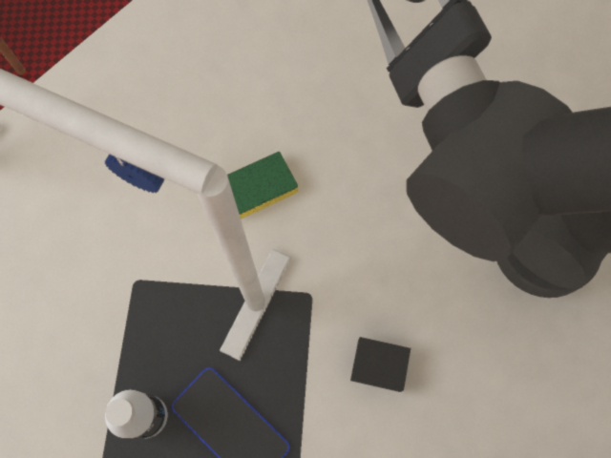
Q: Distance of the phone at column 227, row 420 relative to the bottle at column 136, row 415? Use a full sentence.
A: A string stretched from the bottle at column 136, row 415 to the phone at column 227, row 420 would measure 5.4 in.
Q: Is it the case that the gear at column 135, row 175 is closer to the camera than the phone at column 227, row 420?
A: Yes.
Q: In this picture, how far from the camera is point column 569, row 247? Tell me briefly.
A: The depth of point column 569, row 247 is 28.6 in.
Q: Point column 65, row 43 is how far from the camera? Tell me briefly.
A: The depth of point column 65, row 43 is 79.7 in.
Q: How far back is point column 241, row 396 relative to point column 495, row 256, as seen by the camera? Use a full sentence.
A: Along the optical axis, point column 241, row 396 is offset behind point column 495, row 256 by 10.9 in.
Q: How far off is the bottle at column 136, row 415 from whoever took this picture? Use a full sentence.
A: Judging by eye, the bottle at column 136, row 415 is 28.0 in from the camera.
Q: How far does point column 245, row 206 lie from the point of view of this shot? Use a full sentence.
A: Along the camera's viewing axis, point column 245, row 206 is 34.9 in out.
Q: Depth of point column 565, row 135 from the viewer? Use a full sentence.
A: The distance from the camera to point column 565, row 135 is 19.1 in.
